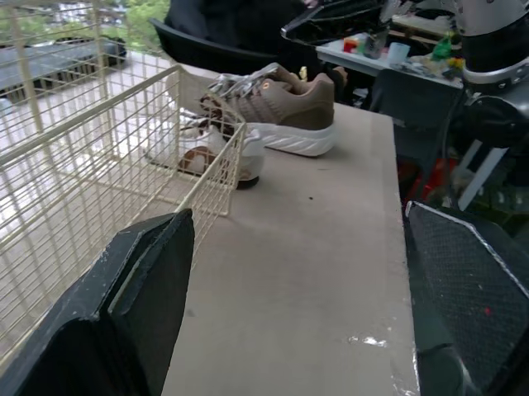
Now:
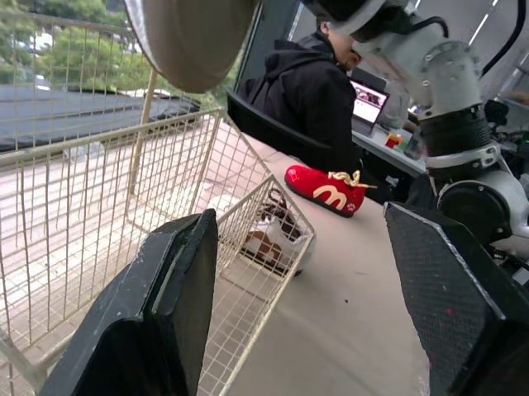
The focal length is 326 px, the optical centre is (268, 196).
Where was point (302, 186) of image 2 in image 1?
hidden
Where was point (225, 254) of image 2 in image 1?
[161, 176]
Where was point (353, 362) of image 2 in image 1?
[323, 253]
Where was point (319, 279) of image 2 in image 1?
[278, 183]
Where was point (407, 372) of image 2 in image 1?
[383, 250]
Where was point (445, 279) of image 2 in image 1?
on the gripper
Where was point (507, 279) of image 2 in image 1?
on the gripper
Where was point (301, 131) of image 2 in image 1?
[243, 48]
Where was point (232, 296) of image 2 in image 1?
hidden
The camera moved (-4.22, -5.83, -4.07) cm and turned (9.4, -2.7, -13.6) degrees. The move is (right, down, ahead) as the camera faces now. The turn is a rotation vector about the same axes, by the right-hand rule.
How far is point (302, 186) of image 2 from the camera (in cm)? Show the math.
In image 1: hidden, so can't triangulate
Depth: about 63.0 cm
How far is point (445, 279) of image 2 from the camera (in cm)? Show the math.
In image 1: it moves with the camera, so can't triangulate
Depth: about 6.8 cm
